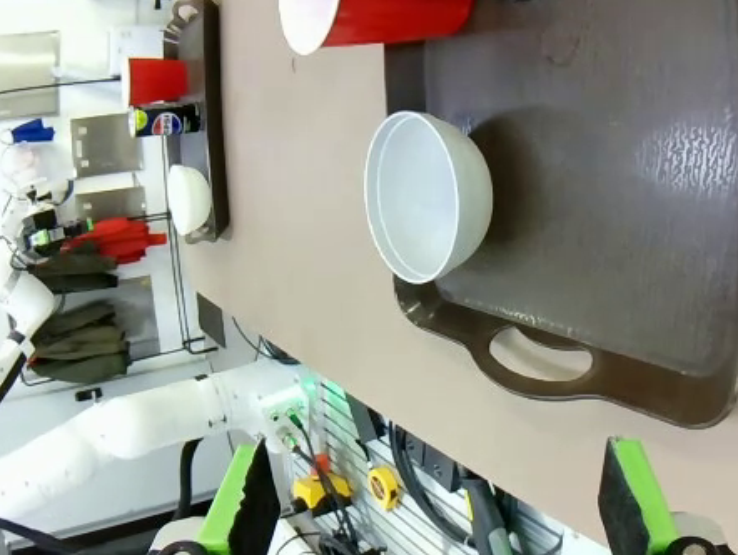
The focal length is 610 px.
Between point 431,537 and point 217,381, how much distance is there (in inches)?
18.80

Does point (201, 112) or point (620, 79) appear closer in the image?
point (620, 79)

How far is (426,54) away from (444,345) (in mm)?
227

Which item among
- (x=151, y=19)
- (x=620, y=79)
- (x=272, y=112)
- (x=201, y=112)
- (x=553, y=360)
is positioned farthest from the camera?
(x=151, y=19)

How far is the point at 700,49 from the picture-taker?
0.818 feet

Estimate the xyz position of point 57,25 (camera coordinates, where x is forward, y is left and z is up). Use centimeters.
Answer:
(348.3, 212.9, 167.5)

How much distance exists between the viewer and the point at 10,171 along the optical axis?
3.508 metres

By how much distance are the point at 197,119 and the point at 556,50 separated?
756mm

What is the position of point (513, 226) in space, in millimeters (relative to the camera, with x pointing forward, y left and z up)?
(387, -94, 34)

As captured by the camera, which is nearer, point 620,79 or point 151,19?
point 620,79

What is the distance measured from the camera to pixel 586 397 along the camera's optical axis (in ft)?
1.047

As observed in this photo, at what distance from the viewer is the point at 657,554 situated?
90mm

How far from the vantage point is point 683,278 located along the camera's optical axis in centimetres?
28.3

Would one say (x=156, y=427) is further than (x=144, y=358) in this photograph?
No

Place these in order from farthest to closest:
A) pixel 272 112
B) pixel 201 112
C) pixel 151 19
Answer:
1. pixel 151 19
2. pixel 201 112
3. pixel 272 112

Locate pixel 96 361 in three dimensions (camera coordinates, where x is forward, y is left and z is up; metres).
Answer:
(3.806, 1.856, -0.557)

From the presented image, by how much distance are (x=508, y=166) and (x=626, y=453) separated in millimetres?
290

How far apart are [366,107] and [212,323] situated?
14.254 feet

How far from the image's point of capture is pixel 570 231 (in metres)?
0.347

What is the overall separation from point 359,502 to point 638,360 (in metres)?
0.817

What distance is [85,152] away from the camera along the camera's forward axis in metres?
3.783

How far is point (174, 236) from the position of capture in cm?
431.6

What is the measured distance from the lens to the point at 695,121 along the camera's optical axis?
261 millimetres
